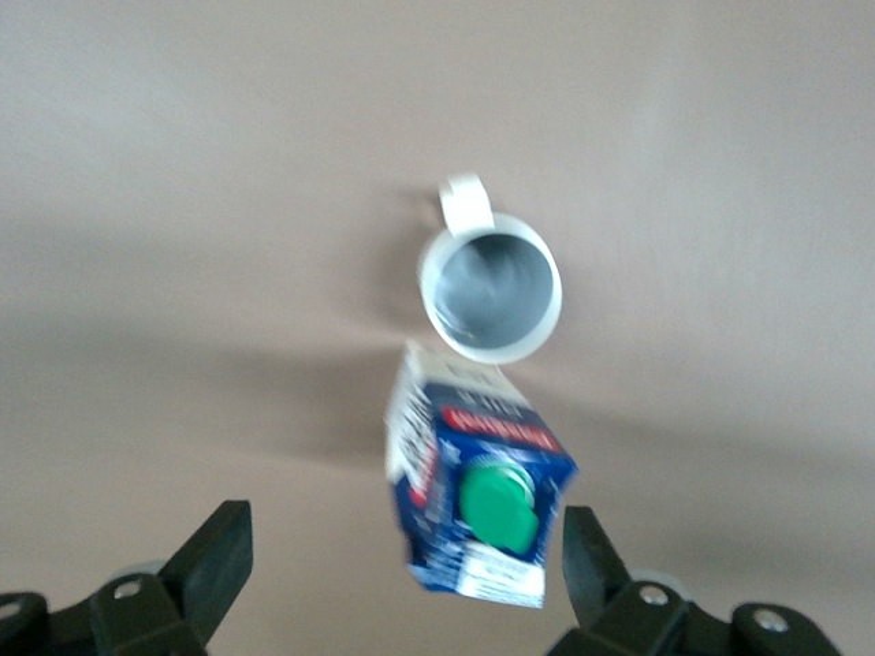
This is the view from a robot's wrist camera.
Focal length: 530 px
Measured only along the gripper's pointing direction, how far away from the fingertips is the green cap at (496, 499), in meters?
0.049
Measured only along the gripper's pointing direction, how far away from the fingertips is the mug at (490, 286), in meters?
0.256
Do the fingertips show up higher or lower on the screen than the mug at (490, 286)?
lower
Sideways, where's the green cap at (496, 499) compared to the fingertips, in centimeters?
right 3.3
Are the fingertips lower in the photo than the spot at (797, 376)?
yes
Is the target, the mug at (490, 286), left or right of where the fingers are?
right
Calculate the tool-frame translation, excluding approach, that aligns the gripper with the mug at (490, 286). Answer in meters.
right 0.047 / up 0.077
